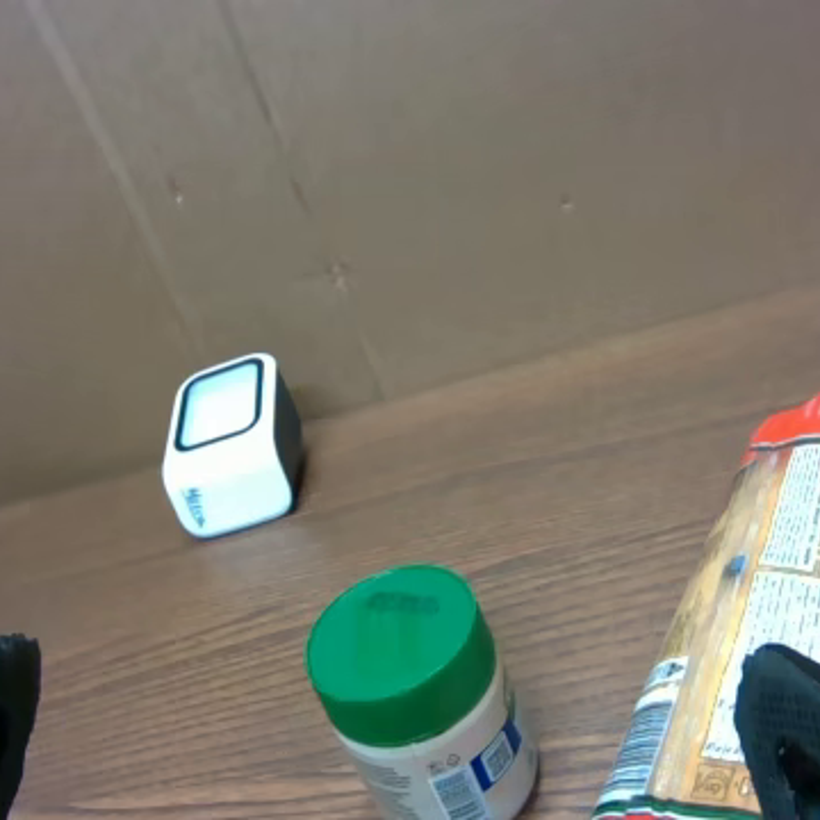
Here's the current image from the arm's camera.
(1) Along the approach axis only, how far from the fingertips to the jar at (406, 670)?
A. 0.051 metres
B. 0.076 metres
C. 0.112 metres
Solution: C
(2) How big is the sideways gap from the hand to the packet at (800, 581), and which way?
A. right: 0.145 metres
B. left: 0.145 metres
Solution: A
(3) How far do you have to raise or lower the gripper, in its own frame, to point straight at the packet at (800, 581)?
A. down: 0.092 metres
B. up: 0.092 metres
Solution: A
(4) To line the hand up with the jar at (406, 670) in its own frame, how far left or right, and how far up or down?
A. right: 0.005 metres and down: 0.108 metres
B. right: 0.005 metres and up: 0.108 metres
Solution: A
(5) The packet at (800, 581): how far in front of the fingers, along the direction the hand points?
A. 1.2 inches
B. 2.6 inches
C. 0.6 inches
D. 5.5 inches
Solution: D
